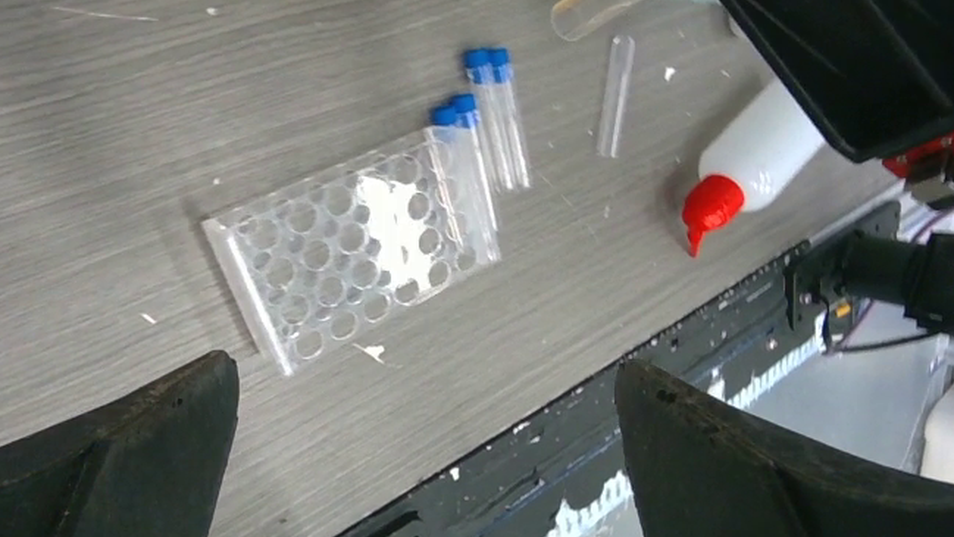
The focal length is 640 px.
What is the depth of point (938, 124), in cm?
13.2
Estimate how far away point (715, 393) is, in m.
0.556
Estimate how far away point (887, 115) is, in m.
0.143
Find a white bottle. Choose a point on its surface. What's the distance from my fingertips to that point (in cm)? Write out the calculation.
Where the fingertips would meet: pixel (423, 363), depth ≈ 14.9 cm
White bottle: pixel (770, 141), depth ≈ 44.0 cm
Forward = object depth - fingertip depth = 44.0 - 14.9 = 29.1 cm
Right of the fingertips ≈ 23.7 cm
Down from the fingertips ≈ -11.9 cm
Distance = √(forward² + right² + down²) = √(29.1² + 23.7² + (-11.9)²) = 39.4 cm
